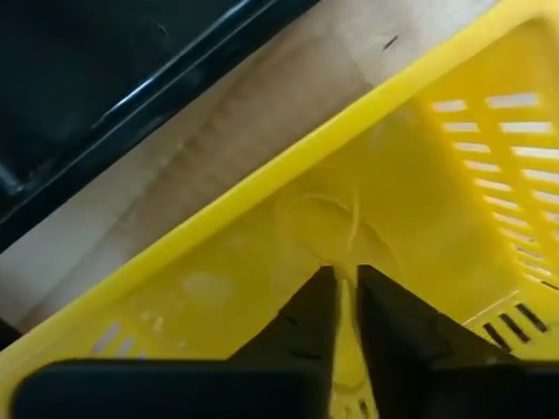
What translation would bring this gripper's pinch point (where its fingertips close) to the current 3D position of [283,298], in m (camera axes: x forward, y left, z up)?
(0.030, 0.018, -0.013)

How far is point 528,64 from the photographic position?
0.07m

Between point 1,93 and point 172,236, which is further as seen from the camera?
point 1,93

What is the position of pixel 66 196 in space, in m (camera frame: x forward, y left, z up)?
(0.073, 0.039, 0.002)

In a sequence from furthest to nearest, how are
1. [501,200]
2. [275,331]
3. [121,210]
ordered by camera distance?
[121,210]
[501,200]
[275,331]

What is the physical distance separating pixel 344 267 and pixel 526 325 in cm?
6.7

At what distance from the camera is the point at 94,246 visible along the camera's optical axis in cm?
13.6

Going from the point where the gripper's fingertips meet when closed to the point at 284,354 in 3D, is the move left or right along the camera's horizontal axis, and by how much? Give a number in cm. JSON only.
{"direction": "left", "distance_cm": 1.9}

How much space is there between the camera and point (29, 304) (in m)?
0.14

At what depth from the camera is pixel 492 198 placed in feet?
0.37

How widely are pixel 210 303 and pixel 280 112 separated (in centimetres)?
7.2

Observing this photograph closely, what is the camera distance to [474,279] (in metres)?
0.13

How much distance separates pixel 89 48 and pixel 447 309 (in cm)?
14.7

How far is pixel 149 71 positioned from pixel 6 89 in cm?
4.2

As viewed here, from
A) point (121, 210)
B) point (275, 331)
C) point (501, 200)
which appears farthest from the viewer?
point (121, 210)

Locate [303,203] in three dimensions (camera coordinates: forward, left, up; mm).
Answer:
(126, -8, 2)

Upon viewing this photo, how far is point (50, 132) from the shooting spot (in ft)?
0.39

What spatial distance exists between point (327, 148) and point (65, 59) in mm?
90

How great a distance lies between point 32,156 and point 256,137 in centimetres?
6.9

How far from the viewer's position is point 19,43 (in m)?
0.11

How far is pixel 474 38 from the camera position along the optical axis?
2.30 inches

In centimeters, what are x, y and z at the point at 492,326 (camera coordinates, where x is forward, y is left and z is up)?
(13.1, -7.8, -4.3)

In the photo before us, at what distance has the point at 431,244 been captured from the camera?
0.13 meters

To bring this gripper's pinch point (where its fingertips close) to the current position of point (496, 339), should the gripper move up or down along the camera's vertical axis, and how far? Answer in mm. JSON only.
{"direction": "down", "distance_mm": 26}

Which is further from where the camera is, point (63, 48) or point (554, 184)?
point (63, 48)

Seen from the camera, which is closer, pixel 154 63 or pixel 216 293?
pixel 154 63

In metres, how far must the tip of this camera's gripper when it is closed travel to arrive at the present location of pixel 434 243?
0.04
